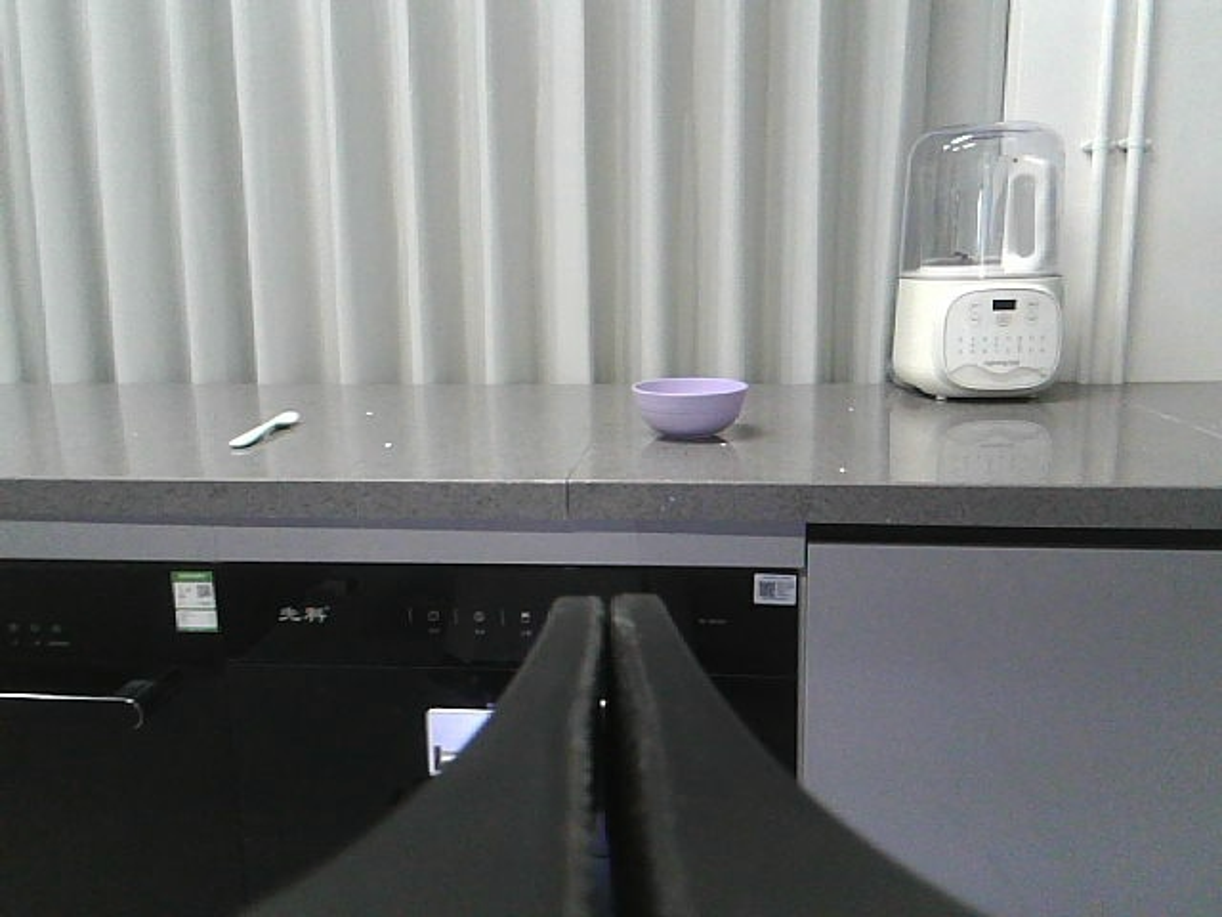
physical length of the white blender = 0.36 metres
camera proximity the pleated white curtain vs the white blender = the white blender
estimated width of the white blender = 0.22 metres
